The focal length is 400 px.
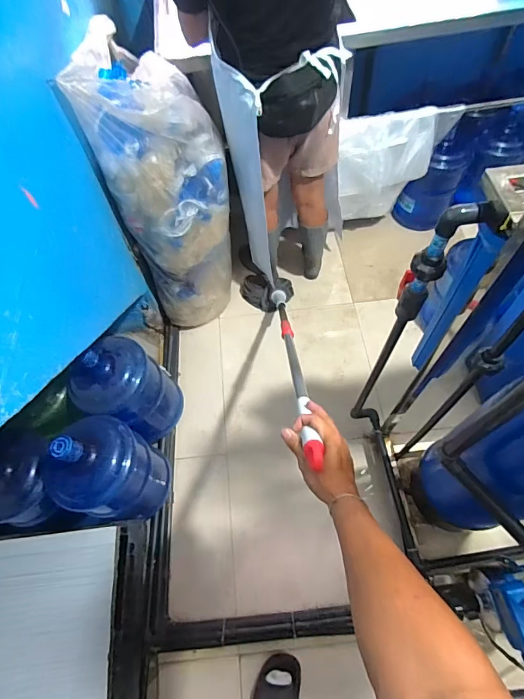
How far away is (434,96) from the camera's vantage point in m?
1.636

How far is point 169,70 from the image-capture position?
3.617 ft

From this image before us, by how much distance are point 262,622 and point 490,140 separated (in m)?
1.964

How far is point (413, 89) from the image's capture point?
5.430ft

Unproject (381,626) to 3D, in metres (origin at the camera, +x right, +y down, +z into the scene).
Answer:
(0.108, 0.251, 0.359)

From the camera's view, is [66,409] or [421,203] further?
[421,203]

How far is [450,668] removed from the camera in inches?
12.06

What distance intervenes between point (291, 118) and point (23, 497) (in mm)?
1211

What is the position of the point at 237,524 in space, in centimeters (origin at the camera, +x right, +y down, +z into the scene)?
(-8.1, 58.1, 132.1)

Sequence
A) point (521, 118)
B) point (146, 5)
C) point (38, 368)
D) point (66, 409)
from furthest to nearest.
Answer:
point (521, 118) > point (146, 5) > point (66, 409) > point (38, 368)

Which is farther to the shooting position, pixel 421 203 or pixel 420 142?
pixel 421 203

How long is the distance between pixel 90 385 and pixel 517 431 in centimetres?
102.9

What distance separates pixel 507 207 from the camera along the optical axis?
1.884ft

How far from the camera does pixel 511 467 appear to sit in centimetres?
78.1

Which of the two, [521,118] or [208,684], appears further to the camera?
[521,118]

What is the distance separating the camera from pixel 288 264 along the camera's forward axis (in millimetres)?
1865

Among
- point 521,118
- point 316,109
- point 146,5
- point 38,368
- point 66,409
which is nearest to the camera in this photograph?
point 38,368

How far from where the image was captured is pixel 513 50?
159.1 cm

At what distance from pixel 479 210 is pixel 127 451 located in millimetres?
963

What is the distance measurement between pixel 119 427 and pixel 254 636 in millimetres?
723

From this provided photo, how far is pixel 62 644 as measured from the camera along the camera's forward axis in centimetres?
130.8

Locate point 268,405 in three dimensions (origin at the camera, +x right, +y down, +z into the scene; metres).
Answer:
(0.024, 0.215, 1.510)

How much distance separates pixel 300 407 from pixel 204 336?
3.483 ft
